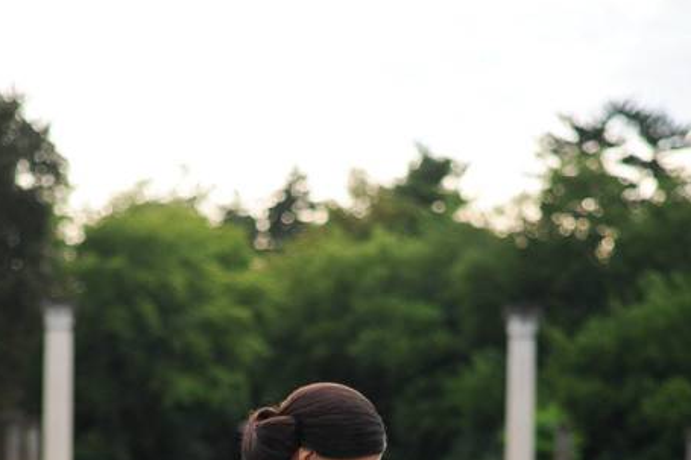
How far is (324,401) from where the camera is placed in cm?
368

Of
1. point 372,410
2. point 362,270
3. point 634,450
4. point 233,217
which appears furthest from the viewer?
point 233,217

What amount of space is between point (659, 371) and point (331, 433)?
39863 mm

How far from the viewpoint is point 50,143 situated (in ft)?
119

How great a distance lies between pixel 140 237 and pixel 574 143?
12696mm

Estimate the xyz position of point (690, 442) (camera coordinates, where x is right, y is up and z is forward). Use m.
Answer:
(5.08, -3.13, 29.02)

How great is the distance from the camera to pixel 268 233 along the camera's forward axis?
6898 centimetres

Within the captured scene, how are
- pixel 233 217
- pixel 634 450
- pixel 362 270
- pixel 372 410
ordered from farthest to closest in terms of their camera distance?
pixel 233 217 > pixel 362 270 > pixel 634 450 > pixel 372 410

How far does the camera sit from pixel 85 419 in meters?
47.3

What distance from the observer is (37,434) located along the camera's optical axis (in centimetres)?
2684

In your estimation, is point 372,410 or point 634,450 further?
point 634,450

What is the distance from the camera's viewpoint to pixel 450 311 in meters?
49.9

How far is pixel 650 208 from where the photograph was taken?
46793 mm

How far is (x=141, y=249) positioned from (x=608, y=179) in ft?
37.4

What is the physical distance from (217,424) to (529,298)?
8399 millimetres

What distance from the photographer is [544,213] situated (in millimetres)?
47613

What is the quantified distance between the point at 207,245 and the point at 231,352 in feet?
11.0

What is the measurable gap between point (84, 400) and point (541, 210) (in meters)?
11.9

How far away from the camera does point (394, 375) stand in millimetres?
49017

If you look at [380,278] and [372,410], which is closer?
[372,410]

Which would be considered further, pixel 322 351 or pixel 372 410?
pixel 322 351

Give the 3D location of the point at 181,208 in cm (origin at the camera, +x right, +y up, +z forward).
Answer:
(-426, 55, 5102)

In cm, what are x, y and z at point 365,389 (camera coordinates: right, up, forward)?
(52, -417, 5145)
